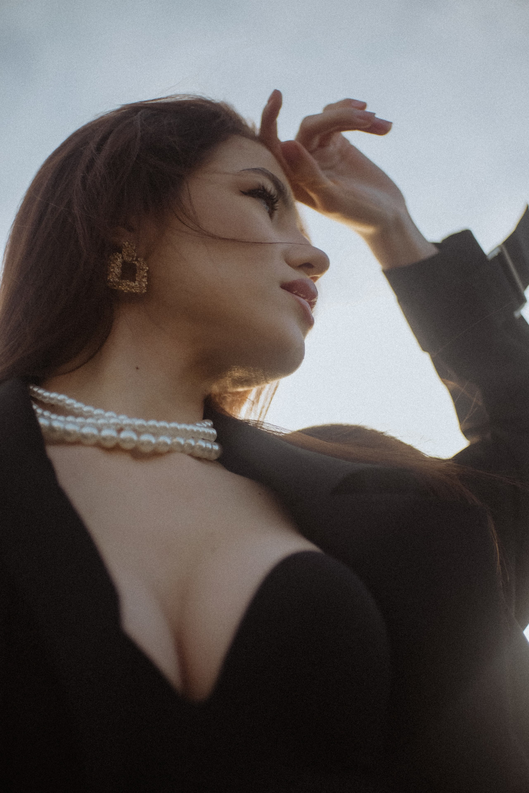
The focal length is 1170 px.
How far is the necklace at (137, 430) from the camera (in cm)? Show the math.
Endpoints: (35, 412), (221, 449)
Actual size ≈ 13.2 cm
Apparent size = sqrt((221 - 35)^2 + (449 - 412)^2) = 190 px
Depth = focal length * actual size / apparent size = 1170 * 13.2 / 190 = 81.3 cm
